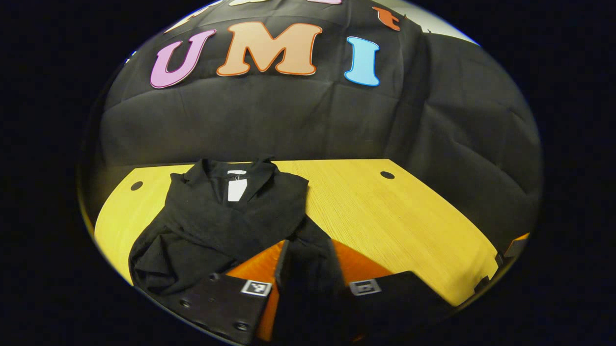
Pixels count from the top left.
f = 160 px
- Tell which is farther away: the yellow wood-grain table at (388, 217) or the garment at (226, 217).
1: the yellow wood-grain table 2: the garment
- 1: the yellow wood-grain table
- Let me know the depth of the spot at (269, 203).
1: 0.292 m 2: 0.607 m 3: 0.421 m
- 1: 0.292 m
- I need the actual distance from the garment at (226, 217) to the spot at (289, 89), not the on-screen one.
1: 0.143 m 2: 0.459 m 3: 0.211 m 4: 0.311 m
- 2: 0.459 m
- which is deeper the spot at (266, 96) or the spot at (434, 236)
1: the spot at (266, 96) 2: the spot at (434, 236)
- 1: the spot at (266, 96)
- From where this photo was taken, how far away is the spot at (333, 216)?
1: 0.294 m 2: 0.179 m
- 1: 0.294 m
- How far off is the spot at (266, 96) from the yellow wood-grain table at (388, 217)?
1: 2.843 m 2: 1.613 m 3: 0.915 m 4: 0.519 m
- 4: 0.519 m
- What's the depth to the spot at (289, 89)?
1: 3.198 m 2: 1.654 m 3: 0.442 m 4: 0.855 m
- 3: 0.442 m
